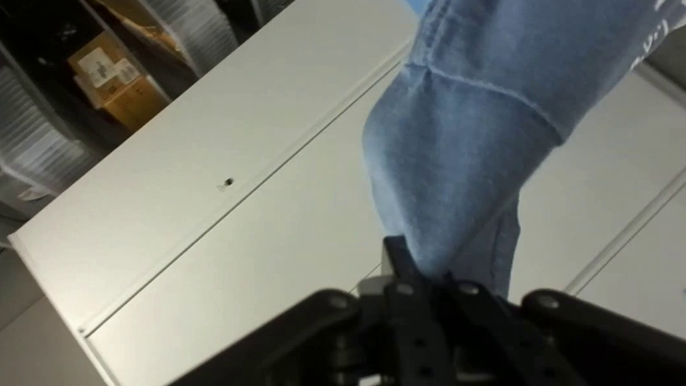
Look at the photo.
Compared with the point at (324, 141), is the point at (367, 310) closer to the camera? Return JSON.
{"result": true}

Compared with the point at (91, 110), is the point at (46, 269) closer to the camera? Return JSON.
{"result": true}

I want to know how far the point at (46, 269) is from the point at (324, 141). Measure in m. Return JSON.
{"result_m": 1.00}

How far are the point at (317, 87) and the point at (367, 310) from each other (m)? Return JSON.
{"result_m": 1.61}

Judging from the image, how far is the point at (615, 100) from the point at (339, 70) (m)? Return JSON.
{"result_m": 0.92}

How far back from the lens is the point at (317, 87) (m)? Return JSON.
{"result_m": 1.68}

